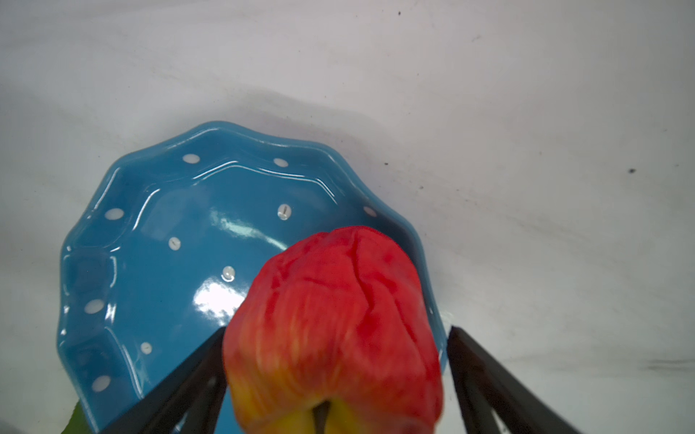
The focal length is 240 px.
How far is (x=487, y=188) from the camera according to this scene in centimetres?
11.9

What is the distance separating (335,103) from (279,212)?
0.06 meters

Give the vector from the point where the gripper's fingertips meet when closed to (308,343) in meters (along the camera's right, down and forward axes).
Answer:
(-0.008, -0.022, -0.040)

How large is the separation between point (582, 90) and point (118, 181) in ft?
0.70

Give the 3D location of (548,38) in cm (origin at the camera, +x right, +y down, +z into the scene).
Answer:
(9.5, -7.1, 11.0)

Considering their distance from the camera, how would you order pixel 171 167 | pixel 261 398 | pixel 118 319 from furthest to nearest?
pixel 118 319 > pixel 171 167 > pixel 261 398

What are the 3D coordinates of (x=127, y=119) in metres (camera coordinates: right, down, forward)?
(-0.116, -0.045, 0.132)

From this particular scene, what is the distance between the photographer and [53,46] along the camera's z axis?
0.13m

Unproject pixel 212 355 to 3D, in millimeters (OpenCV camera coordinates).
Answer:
(-43, 46, 82)

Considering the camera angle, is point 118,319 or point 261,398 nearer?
point 261,398

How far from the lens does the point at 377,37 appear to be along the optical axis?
0.380 ft

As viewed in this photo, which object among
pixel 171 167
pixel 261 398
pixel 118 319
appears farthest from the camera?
pixel 118 319

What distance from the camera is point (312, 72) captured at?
0.395 ft

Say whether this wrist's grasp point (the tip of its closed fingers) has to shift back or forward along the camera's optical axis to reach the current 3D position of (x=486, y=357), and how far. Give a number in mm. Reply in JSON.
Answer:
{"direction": "back", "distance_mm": 19}

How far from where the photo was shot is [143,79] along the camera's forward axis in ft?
0.42

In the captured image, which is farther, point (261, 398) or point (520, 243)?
point (520, 243)

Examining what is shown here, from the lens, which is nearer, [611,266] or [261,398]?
[261,398]

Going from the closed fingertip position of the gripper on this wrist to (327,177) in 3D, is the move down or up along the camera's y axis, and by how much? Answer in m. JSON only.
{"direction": "up", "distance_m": 0.064}

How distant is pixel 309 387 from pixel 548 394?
0.15 metres

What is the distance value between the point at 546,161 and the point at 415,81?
72 mm

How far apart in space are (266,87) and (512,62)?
0.12 metres

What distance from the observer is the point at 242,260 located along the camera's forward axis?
0.12 meters

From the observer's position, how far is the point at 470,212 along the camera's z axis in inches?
4.76

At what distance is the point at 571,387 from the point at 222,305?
18.9 cm

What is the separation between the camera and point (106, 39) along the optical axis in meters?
0.13

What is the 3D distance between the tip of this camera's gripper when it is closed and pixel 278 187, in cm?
7.1

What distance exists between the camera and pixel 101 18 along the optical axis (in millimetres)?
127
